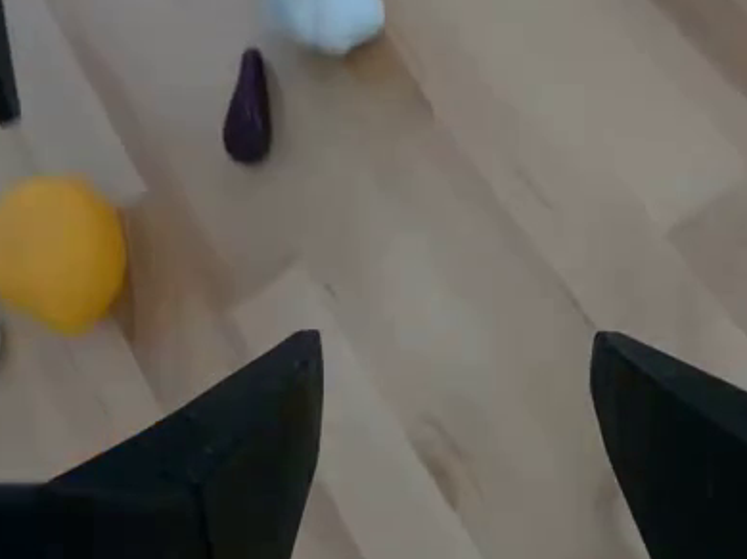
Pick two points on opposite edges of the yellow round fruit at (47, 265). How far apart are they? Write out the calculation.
Actual size: about 6.2 cm
Opposite edges: (23, 310), (91, 185)
Apparent size = sqrt((91 - 23)^2 + (310 - 185)^2) = 142 px
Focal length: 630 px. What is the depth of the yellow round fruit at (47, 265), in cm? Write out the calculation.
Depth = focal length * actual size / apparent size = 630 * 6.2 / 142 = 27.5 cm
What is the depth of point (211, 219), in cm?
30.6
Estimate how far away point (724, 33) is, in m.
0.28
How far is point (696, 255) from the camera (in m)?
0.26
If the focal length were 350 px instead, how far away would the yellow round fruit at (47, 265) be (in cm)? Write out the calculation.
Depth = focal length * actual size / apparent size = 350 * 6.2 / 142 = 15.3 cm
